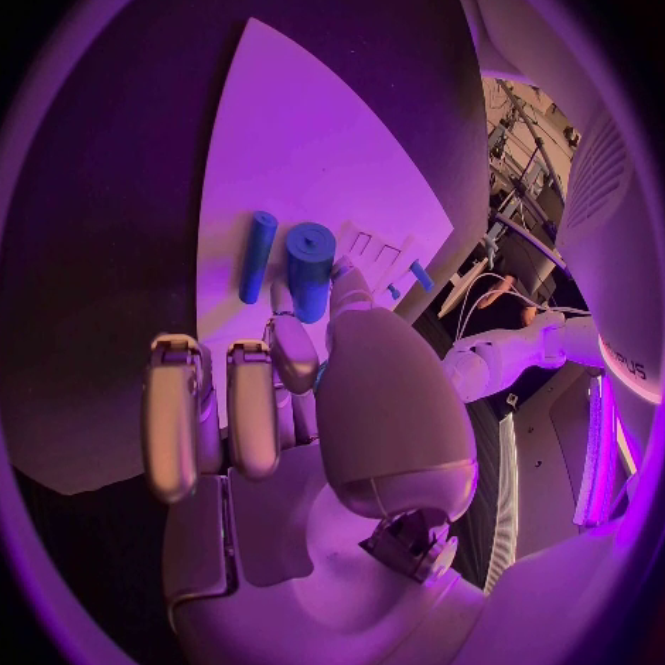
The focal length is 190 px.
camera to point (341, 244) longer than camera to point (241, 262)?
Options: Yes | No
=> Yes
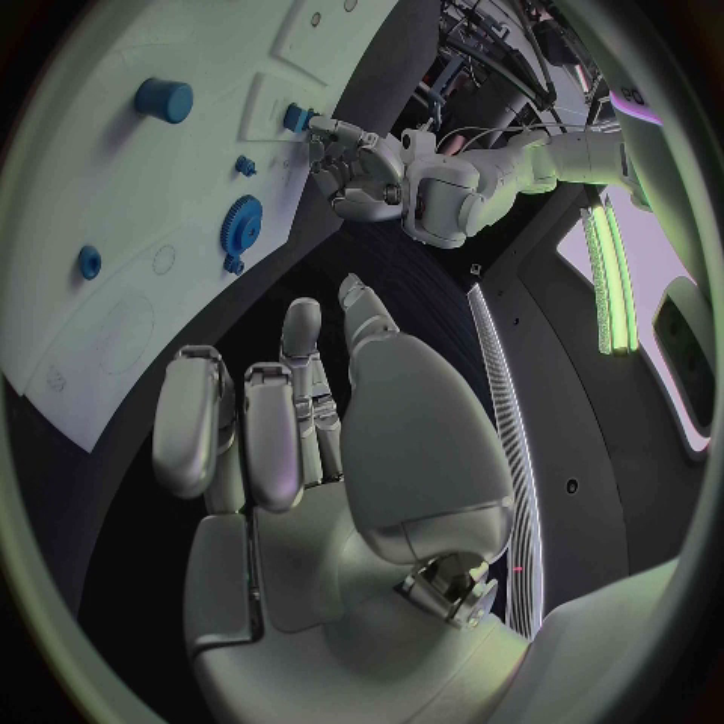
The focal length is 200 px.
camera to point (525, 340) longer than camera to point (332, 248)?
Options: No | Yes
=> Yes
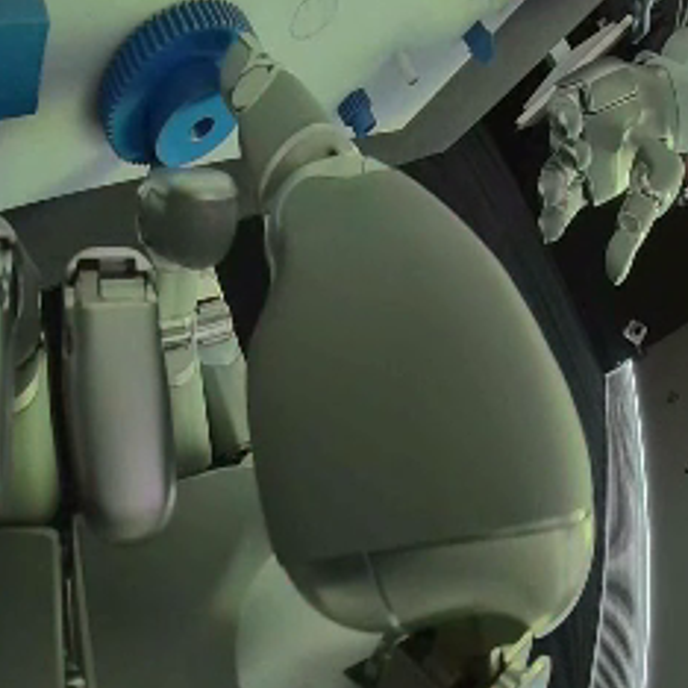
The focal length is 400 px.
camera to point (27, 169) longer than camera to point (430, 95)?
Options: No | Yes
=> No
